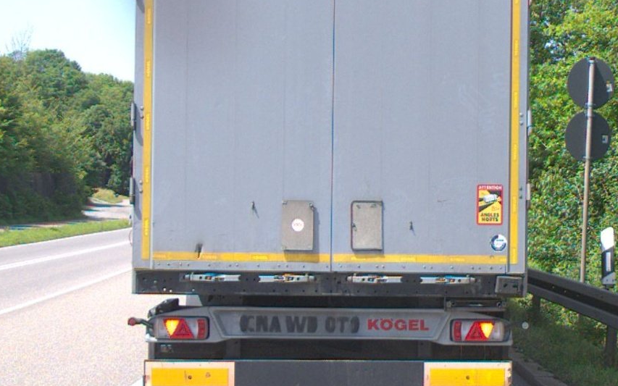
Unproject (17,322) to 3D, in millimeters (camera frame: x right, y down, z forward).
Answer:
(-3864, 1639, 15798)

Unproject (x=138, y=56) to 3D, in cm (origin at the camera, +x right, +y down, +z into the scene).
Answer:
(-106, -82, 741)

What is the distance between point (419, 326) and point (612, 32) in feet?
42.3

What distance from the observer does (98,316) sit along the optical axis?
16.7 metres

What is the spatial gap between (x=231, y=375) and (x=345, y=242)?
1116 millimetres

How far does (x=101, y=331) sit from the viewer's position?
14717 millimetres

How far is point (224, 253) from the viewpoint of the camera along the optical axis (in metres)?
7.43

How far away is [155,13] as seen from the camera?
7.49 meters

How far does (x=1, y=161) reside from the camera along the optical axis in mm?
81412

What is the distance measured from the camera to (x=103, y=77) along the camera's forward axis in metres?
7.39

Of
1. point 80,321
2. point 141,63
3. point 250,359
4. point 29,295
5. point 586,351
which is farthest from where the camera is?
point 29,295

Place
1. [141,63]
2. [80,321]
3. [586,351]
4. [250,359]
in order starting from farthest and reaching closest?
1. [80,321]
2. [586,351]
3. [250,359]
4. [141,63]

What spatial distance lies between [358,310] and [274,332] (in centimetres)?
403

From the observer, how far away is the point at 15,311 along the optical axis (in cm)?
1739

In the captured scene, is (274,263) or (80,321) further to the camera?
(80,321)

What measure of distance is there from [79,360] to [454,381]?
17.9ft

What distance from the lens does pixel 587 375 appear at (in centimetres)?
996

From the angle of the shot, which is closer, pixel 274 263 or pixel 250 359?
pixel 274 263

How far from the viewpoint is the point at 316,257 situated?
744 centimetres

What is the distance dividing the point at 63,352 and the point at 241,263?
220 inches

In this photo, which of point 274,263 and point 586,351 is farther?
point 586,351

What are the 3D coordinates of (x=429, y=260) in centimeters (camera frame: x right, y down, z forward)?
(78, 41, 745)

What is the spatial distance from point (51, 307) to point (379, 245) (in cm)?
1136
